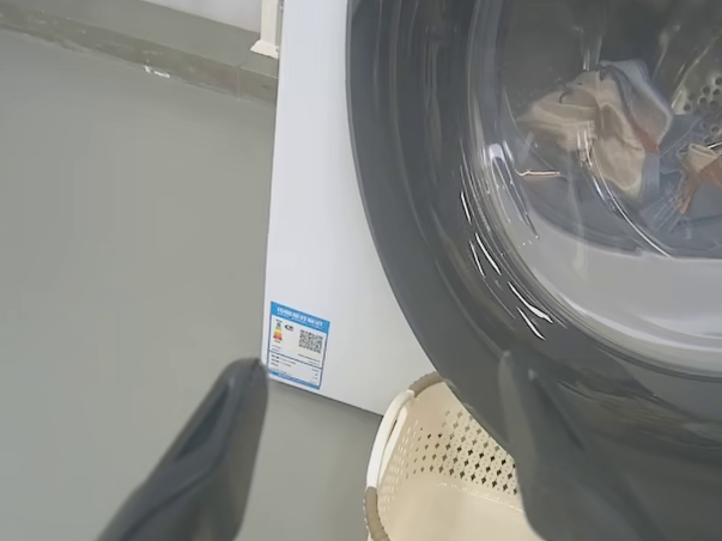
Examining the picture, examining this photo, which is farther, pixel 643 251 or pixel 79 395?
pixel 79 395

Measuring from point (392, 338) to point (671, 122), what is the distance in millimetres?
315

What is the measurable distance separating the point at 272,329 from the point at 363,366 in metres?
0.10

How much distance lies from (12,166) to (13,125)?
153 millimetres

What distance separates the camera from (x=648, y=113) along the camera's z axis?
1.531 ft

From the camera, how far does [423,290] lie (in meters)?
0.46

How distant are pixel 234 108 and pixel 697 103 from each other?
3.024ft

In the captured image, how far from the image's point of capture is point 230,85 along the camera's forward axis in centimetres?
118.2

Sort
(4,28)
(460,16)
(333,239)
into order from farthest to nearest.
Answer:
(4,28) > (333,239) > (460,16)

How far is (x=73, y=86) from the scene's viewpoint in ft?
3.83

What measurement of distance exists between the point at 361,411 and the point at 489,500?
0.551 ft

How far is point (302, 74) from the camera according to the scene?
460 millimetres

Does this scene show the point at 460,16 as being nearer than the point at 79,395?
Yes

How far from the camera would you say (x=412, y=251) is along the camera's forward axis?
18.27 inches

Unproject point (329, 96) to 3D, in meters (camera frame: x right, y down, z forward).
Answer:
(-0.024, -0.136, 0.461)

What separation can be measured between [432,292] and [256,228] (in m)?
0.50

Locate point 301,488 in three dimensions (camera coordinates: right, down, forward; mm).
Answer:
(-58, 215, 580)

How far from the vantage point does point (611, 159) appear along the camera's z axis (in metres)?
0.48

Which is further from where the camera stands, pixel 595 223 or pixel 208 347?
pixel 208 347

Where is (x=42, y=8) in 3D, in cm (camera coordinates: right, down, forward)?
(-64.5, -53.2, 120.6)

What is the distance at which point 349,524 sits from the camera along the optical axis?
1.827 ft

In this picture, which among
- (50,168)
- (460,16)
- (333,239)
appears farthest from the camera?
(50,168)

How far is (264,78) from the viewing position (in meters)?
1.10
